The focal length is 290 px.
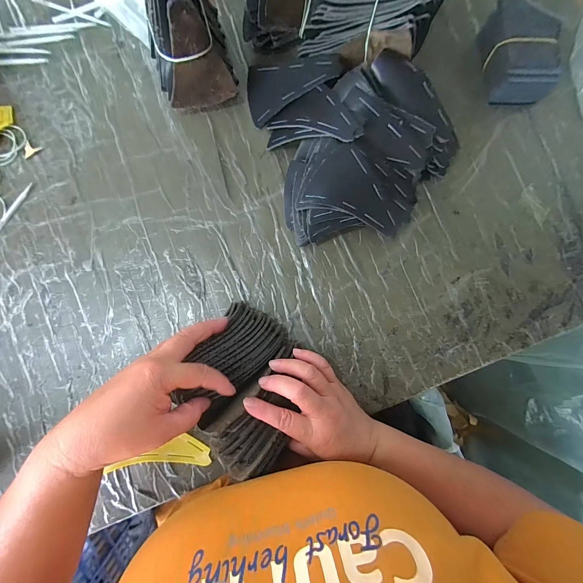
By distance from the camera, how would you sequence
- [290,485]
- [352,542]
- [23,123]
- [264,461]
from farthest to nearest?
1. [23,123]
2. [264,461]
3. [290,485]
4. [352,542]

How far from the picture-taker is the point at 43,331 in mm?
340

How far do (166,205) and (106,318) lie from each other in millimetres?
163

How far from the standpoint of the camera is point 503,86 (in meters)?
0.372

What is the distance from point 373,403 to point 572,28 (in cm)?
54.7

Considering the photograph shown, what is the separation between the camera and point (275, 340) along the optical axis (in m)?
0.332

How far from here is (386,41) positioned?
33.2cm

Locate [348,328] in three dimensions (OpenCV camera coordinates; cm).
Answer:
(7.0, 4.8, 36.6)

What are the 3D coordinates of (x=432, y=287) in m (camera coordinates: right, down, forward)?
(0.179, -0.005, 0.379)

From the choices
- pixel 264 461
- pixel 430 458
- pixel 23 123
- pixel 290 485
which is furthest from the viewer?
pixel 23 123

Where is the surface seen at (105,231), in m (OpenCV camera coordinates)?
(-0.243, -0.078, 0.360)

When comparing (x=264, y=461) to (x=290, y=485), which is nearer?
(x=290, y=485)

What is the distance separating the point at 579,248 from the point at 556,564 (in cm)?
35.7

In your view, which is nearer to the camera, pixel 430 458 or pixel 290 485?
pixel 290 485

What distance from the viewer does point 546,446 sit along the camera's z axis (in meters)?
0.605

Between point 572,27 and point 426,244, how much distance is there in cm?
33.9

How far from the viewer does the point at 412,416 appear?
0.468 metres

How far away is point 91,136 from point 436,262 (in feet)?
1.582

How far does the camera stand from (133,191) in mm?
366

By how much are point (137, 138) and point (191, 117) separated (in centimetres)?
7.7

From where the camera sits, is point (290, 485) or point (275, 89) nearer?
point (290, 485)

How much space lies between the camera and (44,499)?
0.194m

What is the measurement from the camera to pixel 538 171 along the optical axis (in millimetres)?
397
